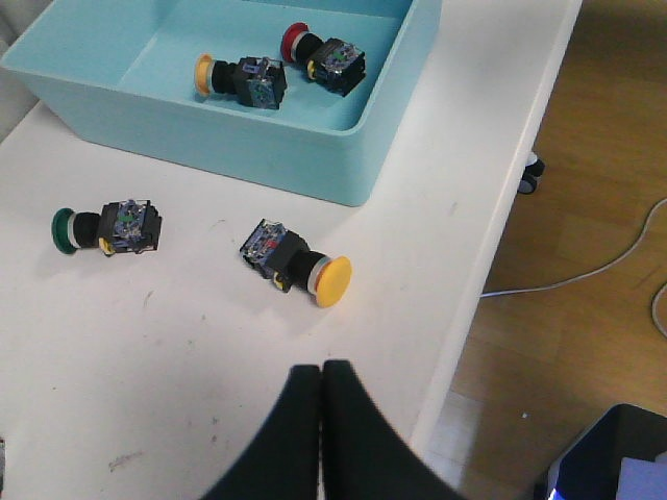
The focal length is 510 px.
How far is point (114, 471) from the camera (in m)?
0.331
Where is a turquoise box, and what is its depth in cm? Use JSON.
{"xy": [109, 63], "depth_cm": 49.0}
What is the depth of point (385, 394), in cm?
32.8
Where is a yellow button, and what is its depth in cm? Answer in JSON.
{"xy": [337, 273], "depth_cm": 33.7}
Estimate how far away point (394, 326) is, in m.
0.347
